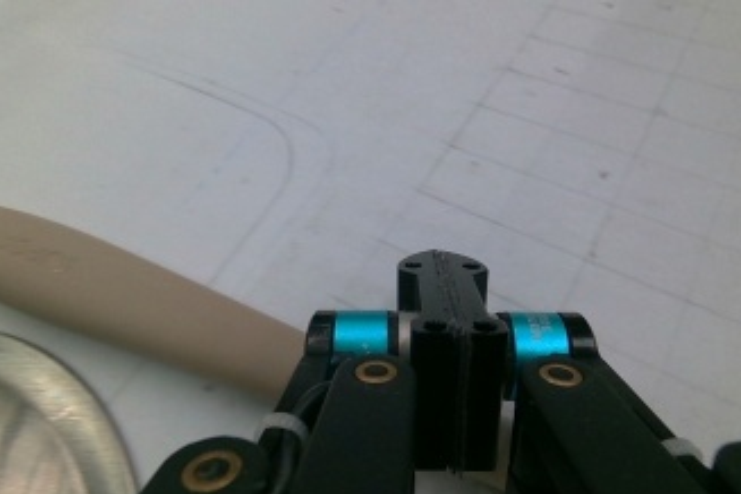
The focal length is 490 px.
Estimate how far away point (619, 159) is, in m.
0.136
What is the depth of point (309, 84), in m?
0.164
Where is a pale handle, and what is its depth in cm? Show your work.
Position in the image: (48, 268)
Opposite edges: (92, 334), (124, 249)
Span in the image = √((124 − 92)² + (334 − 249)²) = 91 px
Actual span ≈ 2.1 cm
Depth = focal length × actual span / span in the image = 490 × 2.1 / 91 = 11.3 cm
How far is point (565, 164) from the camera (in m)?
0.137
